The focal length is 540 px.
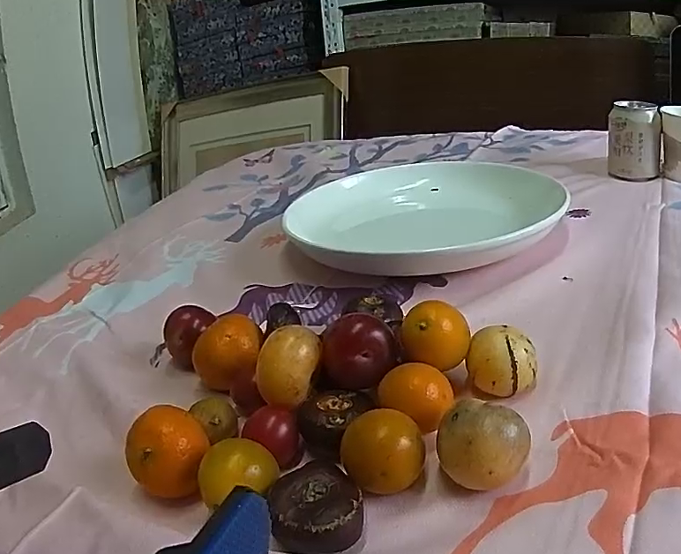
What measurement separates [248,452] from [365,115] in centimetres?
134.7

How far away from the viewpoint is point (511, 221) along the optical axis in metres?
0.476

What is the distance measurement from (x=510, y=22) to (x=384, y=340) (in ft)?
4.466

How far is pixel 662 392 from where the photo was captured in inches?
9.48

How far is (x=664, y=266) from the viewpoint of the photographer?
1.168 feet

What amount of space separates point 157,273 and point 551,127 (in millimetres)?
1101

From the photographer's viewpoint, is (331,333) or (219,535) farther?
(331,333)

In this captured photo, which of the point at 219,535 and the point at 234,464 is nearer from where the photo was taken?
the point at 219,535

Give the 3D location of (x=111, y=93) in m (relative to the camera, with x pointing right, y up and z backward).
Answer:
(-0.750, 0.576, -1.543)

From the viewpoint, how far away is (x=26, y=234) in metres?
1.341

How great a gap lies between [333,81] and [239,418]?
1.293 m

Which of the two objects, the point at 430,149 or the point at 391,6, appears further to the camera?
the point at 391,6

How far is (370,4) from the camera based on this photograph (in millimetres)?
1423

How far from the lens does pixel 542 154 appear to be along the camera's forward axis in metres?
0.680

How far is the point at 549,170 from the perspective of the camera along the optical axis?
616mm

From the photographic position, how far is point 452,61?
1.336 metres

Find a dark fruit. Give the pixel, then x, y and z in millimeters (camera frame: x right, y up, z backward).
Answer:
[315,511], at (-13, -91, -201)

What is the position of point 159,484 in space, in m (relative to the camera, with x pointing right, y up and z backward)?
(-0.090, -0.092, -0.234)
